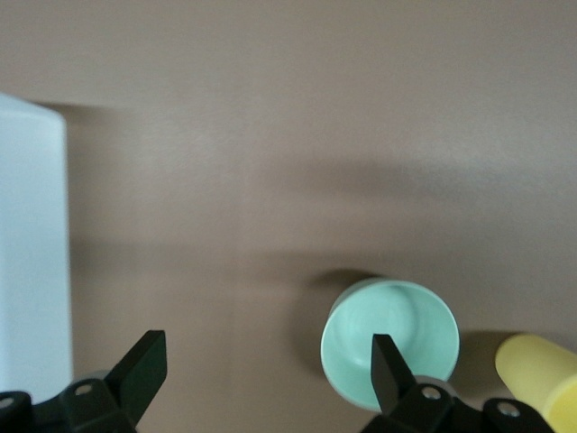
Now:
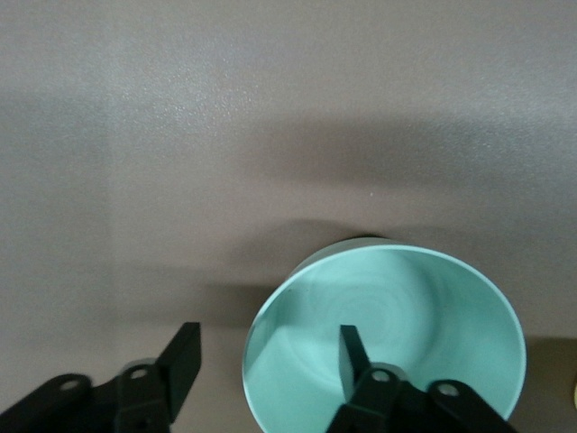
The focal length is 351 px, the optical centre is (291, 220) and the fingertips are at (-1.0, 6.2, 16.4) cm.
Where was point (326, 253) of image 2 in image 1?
[354, 289]
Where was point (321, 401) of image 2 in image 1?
[356, 372]
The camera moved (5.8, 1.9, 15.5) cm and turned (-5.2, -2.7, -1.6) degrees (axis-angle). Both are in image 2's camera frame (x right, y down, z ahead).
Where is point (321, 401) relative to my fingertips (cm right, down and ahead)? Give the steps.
In image 1: (356, 372)
Lens distortion: small
With the camera's turn undone = (356, 372) rotated by (5.2, 2.7, 1.6) degrees = (367, 339)
Shift in y = 339 − 401 = -62 px
Pixels from centre = 339 − 220 = 119 px
Depth = (focal length × move down − pixels from centre × move ahead) ÷ shift = (351 × 1.9 − 119 × 15.5) ÷ (-62) = (666.9 − 1844.5) ÷ (-62) = -1177.6 ÷ (-62) = 19.0 cm
Right of the camera ≈ 1.6 cm
Down from the camera ≈ 10.0 cm
From the fingertips = (right, down, depth) − fingertips = (1.6, 10.0, 19.0) − (-1.0, 6.2, 16.4) = (2.6, 3.8, 2.6) cm
Between the fingers? no
